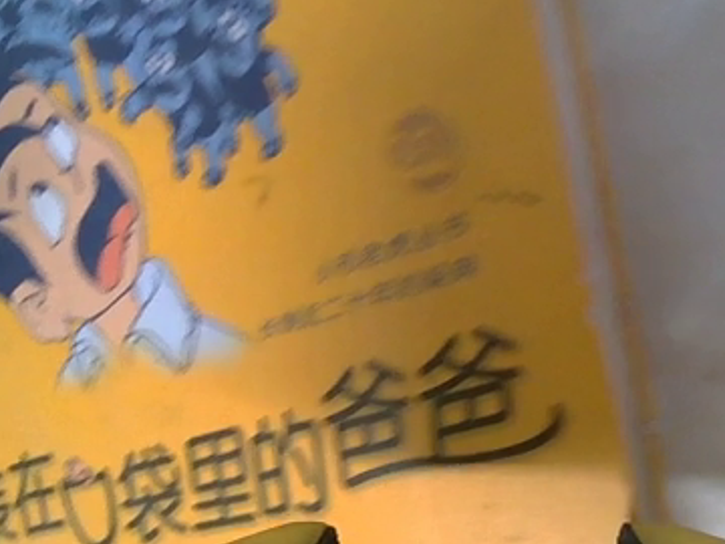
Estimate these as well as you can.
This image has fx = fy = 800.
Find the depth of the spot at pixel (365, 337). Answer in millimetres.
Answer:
~104 mm
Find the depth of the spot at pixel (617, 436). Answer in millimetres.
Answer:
~91 mm
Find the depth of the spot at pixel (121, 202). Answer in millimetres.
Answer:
~121 mm
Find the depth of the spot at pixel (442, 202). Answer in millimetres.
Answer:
~94 mm
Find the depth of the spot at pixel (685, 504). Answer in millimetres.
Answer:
~101 mm
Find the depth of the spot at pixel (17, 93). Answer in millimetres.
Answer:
~127 mm
